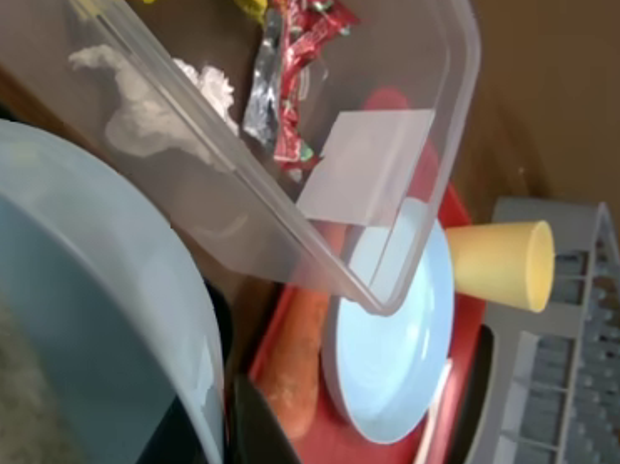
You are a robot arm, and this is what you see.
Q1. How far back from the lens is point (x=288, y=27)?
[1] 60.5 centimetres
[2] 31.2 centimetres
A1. 2

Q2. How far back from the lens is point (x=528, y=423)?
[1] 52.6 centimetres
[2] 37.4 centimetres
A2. 1

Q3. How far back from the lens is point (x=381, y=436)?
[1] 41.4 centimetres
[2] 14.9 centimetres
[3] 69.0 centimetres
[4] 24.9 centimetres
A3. 1

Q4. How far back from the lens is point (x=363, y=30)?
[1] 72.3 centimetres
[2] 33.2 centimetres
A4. 2

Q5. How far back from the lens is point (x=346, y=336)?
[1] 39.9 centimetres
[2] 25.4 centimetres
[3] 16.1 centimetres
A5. 1

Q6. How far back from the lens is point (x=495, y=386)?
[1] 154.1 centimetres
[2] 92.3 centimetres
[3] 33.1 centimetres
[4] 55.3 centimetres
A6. 4

